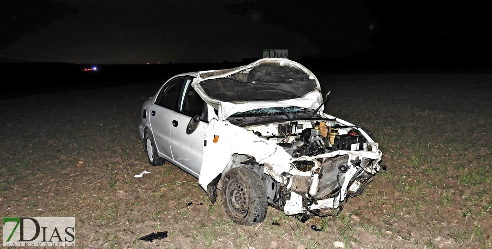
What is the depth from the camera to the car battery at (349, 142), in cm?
447.7
